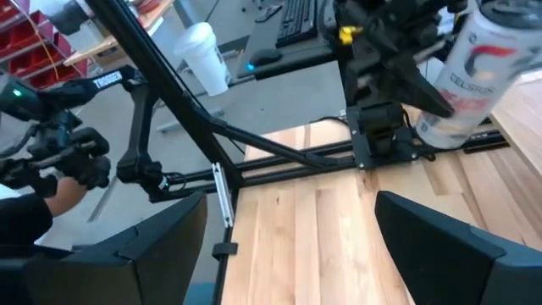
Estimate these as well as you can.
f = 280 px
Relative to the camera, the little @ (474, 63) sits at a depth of 215 millimetres.
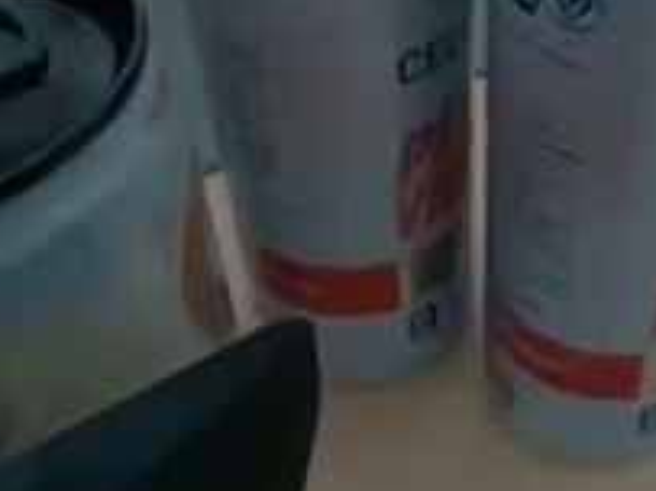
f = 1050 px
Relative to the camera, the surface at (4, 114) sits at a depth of 111 millimetres.
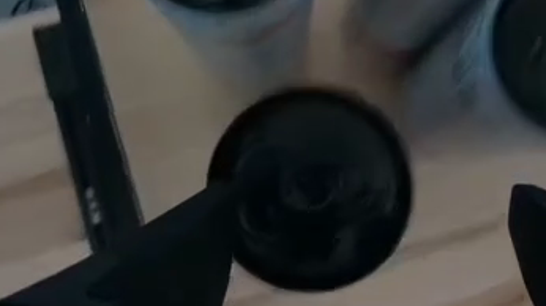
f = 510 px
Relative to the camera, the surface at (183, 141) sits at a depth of 295 millimetres.
